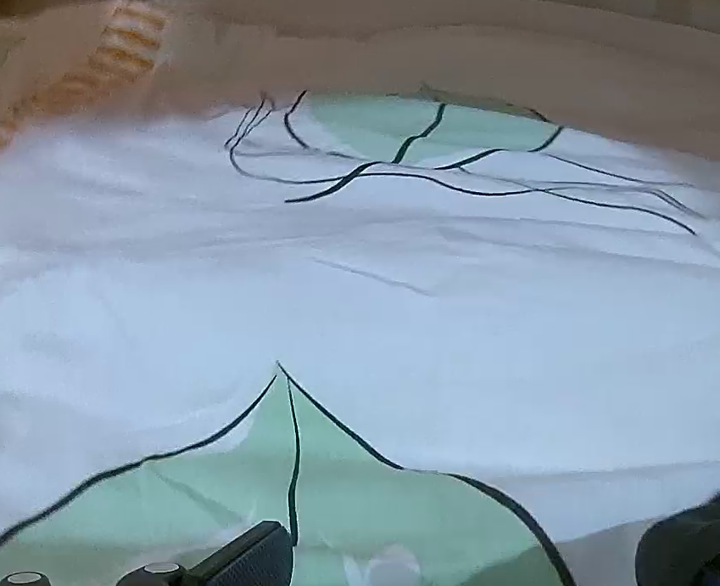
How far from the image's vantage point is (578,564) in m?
0.17

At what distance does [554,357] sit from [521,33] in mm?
566

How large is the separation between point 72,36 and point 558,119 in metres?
0.64

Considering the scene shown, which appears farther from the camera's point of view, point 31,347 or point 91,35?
point 91,35

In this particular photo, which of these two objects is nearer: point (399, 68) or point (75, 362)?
point (75, 362)

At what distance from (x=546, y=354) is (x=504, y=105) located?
0.34m

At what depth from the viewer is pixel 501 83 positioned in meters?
0.56

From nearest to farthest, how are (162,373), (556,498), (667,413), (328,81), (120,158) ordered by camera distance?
(556,498), (667,413), (162,373), (120,158), (328,81)

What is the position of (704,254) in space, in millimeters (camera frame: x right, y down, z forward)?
(186, -26, 308)

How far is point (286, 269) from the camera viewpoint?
266 millimetres

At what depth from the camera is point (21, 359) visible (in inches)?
10.19

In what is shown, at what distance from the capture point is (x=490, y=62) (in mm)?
611

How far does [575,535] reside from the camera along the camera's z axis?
17.5 cm

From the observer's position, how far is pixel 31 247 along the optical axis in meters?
0.35

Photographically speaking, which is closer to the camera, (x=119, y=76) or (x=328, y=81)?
(x=328, y=81)

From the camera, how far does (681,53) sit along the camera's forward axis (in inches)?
26.71

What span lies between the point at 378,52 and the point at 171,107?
22.7 centimetres

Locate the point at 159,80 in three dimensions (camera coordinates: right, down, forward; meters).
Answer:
(-0.237, -0.249, 0.678)

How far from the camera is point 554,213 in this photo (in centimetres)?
34.6

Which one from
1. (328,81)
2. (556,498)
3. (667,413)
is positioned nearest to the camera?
(556,498)

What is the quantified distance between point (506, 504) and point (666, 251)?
193 mm

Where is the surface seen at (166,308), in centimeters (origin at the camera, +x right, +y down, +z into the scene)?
(-8.4, 0.5, 26.5)

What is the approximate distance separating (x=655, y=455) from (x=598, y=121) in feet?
1.22
